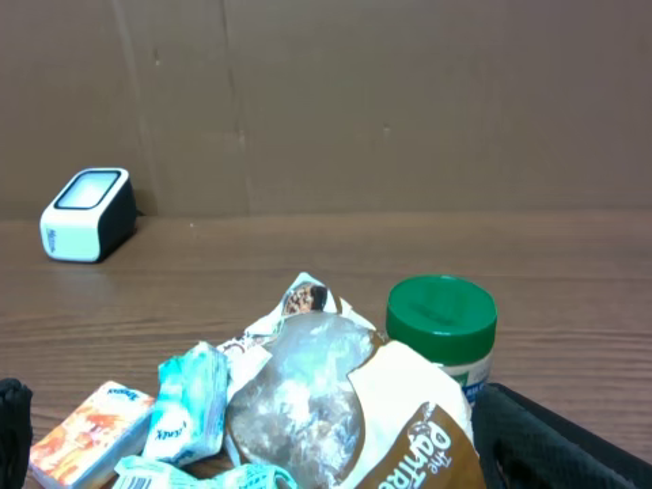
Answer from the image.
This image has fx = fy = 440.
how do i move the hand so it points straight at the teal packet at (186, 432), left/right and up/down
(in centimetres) left by 4.7 centimetres / down by 14.8 centimetres
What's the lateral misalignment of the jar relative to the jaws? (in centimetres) right by 11.1 centimetres
